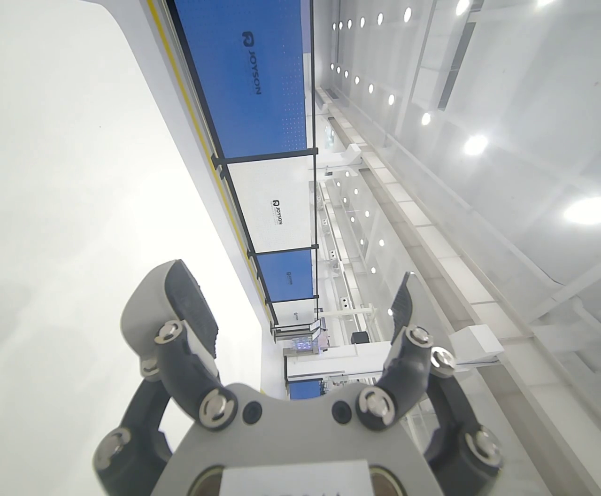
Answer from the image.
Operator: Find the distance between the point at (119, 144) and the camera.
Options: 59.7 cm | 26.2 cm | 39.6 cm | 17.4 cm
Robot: 26.2 cm
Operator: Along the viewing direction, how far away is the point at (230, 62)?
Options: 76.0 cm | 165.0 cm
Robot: 165.0 cm
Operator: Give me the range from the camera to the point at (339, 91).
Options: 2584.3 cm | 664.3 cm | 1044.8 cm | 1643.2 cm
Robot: 664.3 cm
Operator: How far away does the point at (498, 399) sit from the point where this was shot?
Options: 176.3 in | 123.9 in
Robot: 123.9 in
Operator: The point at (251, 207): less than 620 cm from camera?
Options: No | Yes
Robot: Yes
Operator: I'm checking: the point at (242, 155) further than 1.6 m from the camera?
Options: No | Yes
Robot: Yes
